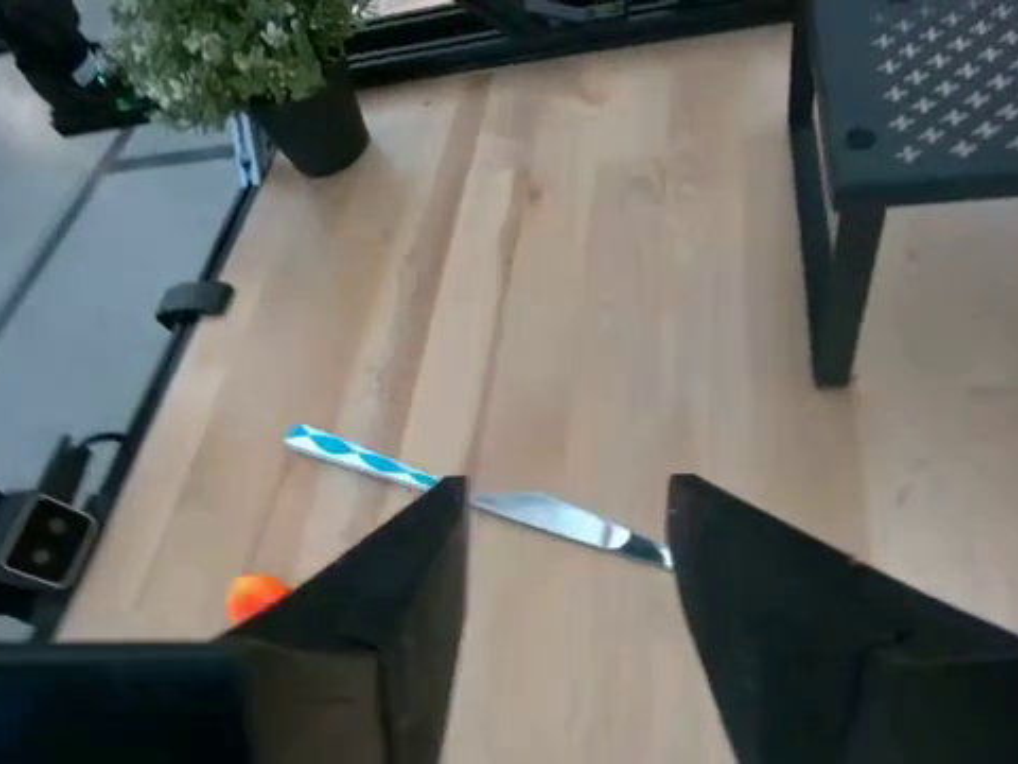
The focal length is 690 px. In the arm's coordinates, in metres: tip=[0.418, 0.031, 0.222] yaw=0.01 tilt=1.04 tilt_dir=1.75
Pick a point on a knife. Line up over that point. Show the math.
Knife: at (535, 510)
Where the gripper would land: (679, 746)
Gap right in the image ≈ -0.053 m
Gap up in the image ≈ 0.108 m
Image right, in the arm's axes = (cos(yaw), sin(yaw)) = (cos(0.01), sin(0.01)) = (1.000, 0.010)
Image up, in the arm's axes = (-sin(yaw), cos(yaw)) = (-0.010, 1.000)
Move = gap right * image right + gap up * image up = -0.053 * (1.000, 0.010) + 0.108 * (-0.010, 1.000) = (-0.054, 0.107) m
Target = tip + move = (0.418, 0.031) + (-0.054, 0.107) = (0.364, 0.138) m
Distance to move = sqrt((-0.054)^2 + 0.107^2) = 0.120 m
Lined up to begin with (within 0.02 m)? 0.120 >= 0.02, so no
